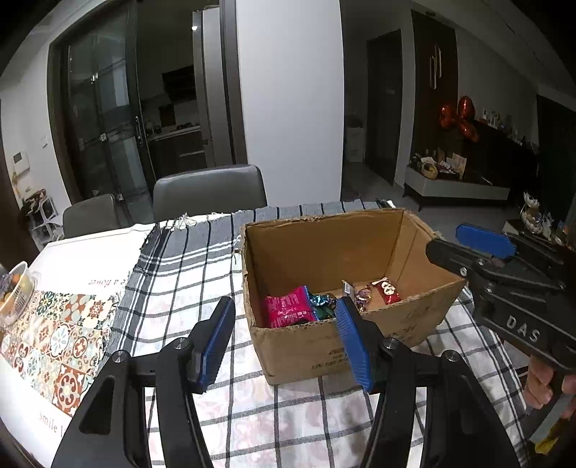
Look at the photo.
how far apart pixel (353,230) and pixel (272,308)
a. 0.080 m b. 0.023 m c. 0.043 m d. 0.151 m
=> d. 0.151 m
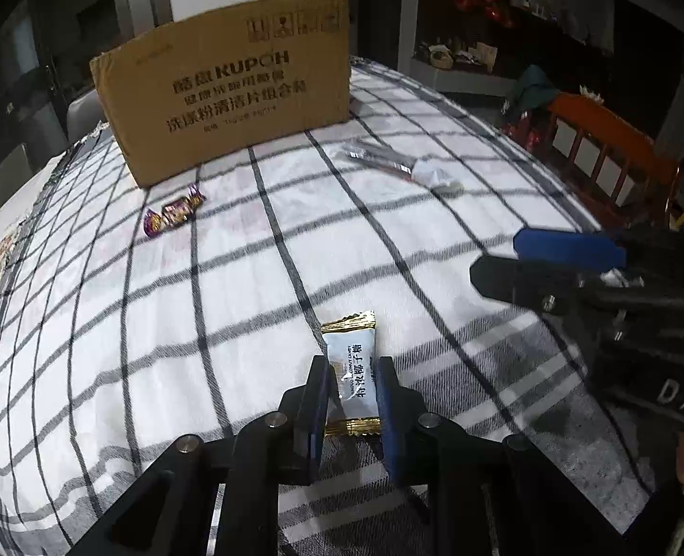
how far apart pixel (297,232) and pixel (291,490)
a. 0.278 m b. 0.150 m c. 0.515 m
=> b. 0.150 m
